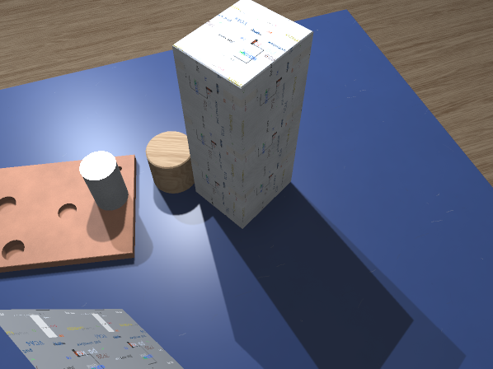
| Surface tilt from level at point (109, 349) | 66 deg |
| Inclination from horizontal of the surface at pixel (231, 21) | 0 deg |
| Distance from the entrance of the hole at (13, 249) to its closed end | 0.010 m |
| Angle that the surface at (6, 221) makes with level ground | 0 deg |
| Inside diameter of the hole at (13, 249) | 0.022 m |
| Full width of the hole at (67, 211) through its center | 0.019 m |
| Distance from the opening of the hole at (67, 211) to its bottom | 0.005 m |
